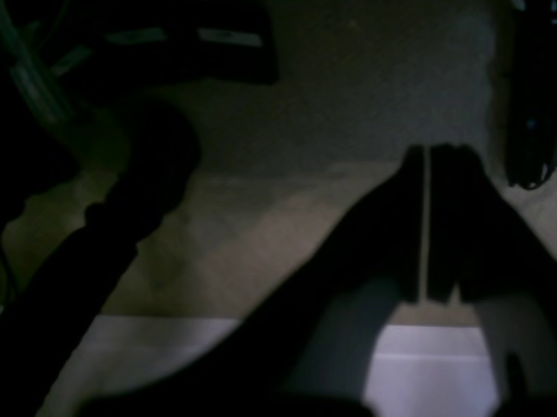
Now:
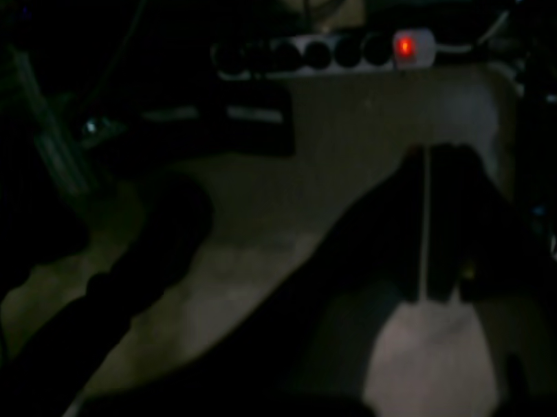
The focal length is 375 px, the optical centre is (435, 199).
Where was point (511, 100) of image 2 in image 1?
[510, 23]
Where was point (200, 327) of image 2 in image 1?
[203, 247]
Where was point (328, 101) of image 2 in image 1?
[309, 20]
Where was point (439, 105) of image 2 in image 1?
[431, 26]
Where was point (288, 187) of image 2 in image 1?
[274, 114]
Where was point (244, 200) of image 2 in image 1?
[230, 127]
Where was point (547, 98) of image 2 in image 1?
[550, 21]
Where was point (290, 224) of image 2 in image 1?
[280, 151]
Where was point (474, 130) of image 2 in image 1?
[469, 55]
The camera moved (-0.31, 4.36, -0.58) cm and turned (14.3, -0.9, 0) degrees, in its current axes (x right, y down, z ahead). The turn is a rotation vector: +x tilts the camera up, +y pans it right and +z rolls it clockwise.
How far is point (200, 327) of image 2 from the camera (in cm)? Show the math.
Match in image 1: (203, 247)
Lens distortion: small
With the camera's turn undone = (203, 247) rotated by (-14.3, 0.9, 0) degrees = (196, 346)
Shift in y = 346 − 327 = 19 px
Pixels from centre = 346 − 199 = 147 px
Depth = (focal length × move down − pixels from centre × move ahead) / shift = (375 × 4.36 − 147 × (-0.58)) / 19 = (1635 − (-85.26)) / 19 = 1720.26 / 19 = 90.5 cm
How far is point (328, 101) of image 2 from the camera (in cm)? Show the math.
Match in image 1: (309, 20)
Lens distortion: small
With the camera's turn undone = (309, 20) rotated by (-14.3, 0.9, 0) degrees = (325, 125)
Shift in y = 125 − 101 = 24 px
Pixels from centre = 125 − 199 = -74 px
Depth = (focal length × move down − pixels from centre × move ahead) / shift = (375 × 4.36 − (-74) × (-0.58)) / 24 = (1635 − 42.92) / 24 = 1592.08 / 24 = 66.3 cm
